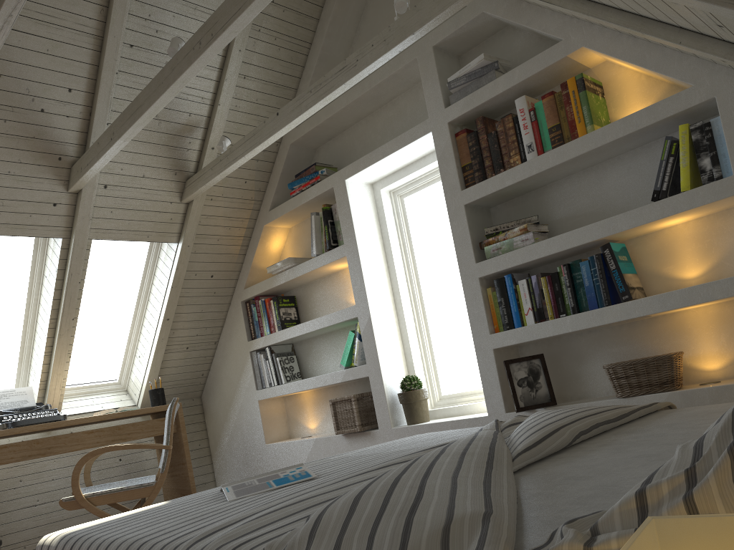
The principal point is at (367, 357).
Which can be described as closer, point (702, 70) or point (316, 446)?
point (702, 70)

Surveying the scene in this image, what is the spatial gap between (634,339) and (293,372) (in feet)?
6.88

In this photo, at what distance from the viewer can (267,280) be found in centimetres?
387

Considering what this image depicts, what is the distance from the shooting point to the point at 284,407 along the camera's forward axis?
4.19 meters

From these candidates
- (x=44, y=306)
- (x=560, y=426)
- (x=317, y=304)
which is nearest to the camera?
(x=560, y=426)

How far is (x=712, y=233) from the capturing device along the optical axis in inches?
90.1

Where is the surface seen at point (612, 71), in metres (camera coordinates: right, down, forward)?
(0.97, -1.13, 2.49)

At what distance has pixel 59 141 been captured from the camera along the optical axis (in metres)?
2.90

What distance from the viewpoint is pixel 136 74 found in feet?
9.61

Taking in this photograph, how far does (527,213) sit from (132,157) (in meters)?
1.96

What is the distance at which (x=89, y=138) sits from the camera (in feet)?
9.66

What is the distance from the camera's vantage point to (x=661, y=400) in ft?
7.45

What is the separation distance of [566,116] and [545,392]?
3.62 feet

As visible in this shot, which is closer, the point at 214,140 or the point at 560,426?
the point at 560,426

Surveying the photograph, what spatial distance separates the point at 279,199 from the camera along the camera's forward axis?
3.79m

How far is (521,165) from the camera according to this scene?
2582 millimetres

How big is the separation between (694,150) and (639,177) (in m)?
0.26

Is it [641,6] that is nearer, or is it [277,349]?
[641,6]

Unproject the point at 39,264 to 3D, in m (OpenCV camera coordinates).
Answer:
(-1.75, -0.50, 3.38)

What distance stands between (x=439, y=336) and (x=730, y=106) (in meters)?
1.74

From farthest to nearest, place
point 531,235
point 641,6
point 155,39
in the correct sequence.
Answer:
point 155,39
point 531,235
point 641,6

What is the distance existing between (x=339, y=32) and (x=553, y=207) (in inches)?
62.4

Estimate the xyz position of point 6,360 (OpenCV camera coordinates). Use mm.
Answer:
(-2108, 22, 3690)
